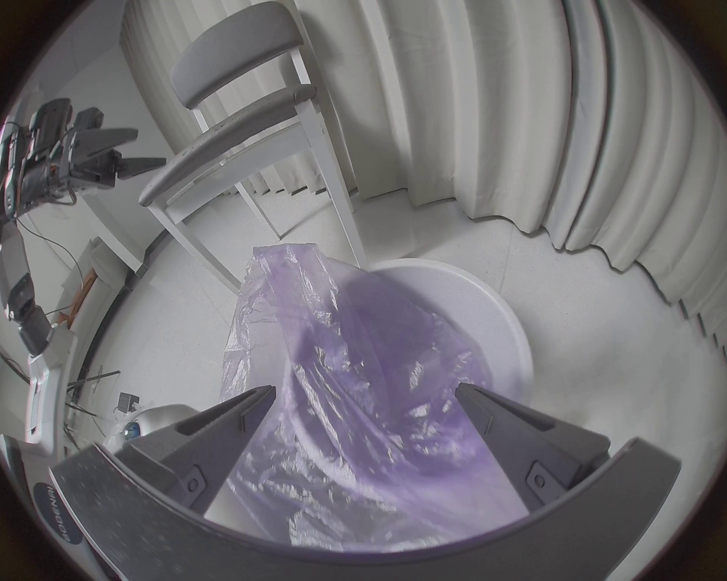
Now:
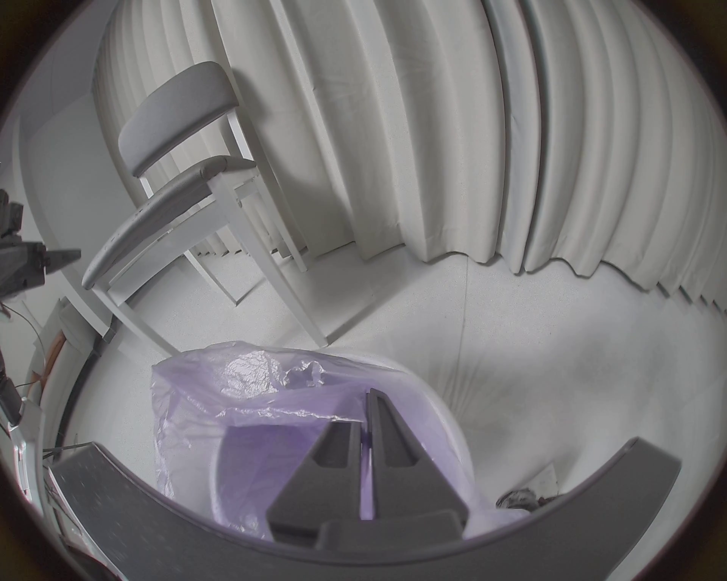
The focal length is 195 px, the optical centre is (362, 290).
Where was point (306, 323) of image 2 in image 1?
[360, 254]
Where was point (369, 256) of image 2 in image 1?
[418, 206]
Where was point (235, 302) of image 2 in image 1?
[279, 236]
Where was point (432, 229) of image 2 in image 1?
[486, 189]
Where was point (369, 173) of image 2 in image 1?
[433, 124]
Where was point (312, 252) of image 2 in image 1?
[362, 194]
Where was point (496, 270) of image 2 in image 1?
[539, 242]
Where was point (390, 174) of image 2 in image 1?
[453, 129]
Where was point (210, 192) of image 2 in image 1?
[294, 115]
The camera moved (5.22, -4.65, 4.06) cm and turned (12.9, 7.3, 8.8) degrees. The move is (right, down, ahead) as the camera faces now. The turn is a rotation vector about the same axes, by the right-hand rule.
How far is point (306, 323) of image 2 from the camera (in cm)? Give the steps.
Match in image 1: (360, 254)
Lens distortion: small
With the camera's turn undone = (360, 254) rotated by (-12.9, -7.3, -8.8) degrees = (333, 301)
Parallax in x = 333 - 306 = 27 px
Pixels from centre = 333 - 362 = -29 px
Depth = (focal length * move right - pixels from centre * move ahead) / parallax = (195 * 5.22 - (-29) * 4.06) / 27 = (1017.9 - (-117.74)) / 27 = 1135.64 / 27 = 42.1 cm
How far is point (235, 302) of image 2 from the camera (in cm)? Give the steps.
Match in image 1: (279, 236)
Lens distortion: too large to triangulate
Depth by eye ≈ 72.8 cm
